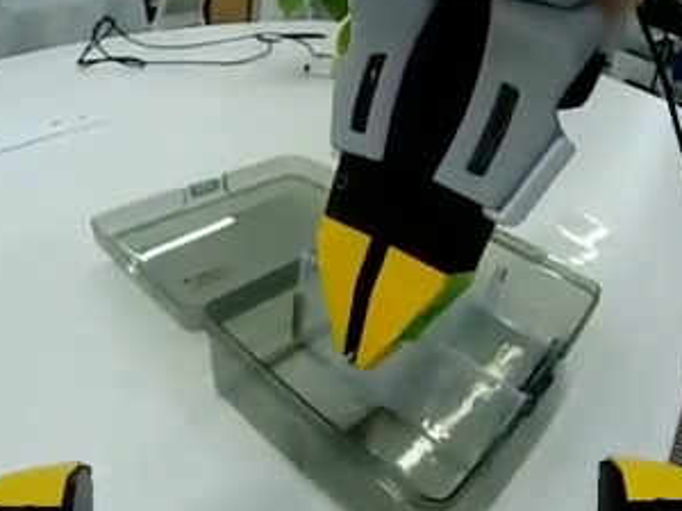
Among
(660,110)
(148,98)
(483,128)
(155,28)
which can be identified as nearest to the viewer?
(483,128)

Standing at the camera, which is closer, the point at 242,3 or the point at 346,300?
the point at 346,300

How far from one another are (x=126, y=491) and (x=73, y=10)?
3.774ft

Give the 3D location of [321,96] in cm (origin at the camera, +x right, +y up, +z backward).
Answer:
(-2.6, 21.3, -61.8)

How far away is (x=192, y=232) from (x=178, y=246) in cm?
1.6

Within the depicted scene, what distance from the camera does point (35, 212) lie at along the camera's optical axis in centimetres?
30.5

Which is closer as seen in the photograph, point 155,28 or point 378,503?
point 378,503

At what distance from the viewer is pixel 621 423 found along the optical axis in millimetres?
209

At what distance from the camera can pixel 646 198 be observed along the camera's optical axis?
490 millimetres

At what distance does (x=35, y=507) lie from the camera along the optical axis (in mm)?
73

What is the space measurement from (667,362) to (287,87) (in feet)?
1.86

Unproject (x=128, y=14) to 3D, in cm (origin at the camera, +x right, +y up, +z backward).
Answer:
(-53.4, 60.7, -101.4)

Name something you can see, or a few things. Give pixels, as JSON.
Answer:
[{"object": "box", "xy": [389, 466]}]

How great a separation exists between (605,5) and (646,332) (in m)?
0.25

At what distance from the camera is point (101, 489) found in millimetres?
152

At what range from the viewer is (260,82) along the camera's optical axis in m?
0.65

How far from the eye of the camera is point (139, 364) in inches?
8.21

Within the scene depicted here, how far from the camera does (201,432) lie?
18.4 centimetres
